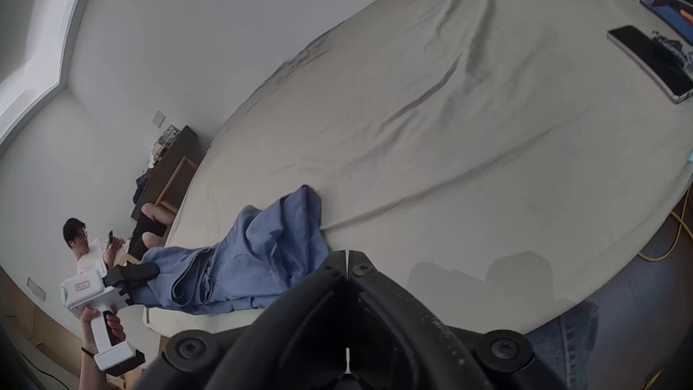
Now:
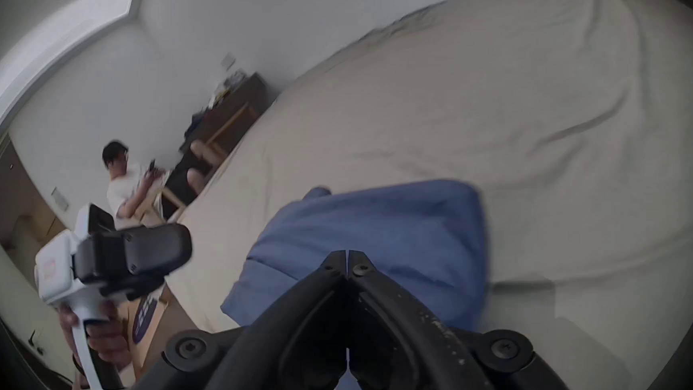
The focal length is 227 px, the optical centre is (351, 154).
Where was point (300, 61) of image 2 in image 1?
[224, 106]
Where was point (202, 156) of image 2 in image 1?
[154, 217]
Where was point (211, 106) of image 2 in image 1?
[152, 166]
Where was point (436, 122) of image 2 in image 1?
[320, 133]
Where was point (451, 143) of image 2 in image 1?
[329, 144]
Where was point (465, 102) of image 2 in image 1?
[340, 112]
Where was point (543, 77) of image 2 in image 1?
[395, 75]
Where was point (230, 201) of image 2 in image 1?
[190, 242]
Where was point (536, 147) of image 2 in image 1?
[380, 128]
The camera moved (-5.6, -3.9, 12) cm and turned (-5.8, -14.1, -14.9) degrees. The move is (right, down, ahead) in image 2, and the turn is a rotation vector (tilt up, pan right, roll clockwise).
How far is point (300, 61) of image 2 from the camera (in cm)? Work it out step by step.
In image 1: (224, 106)
Lens distortion: too large to triangulate
Depth by eye ≈ 153.8 cm
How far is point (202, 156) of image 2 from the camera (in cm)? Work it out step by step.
In image 1: (154, 217)
Lens distortion: too large to triangulate
Depth by eye ≈ 152.6 cm
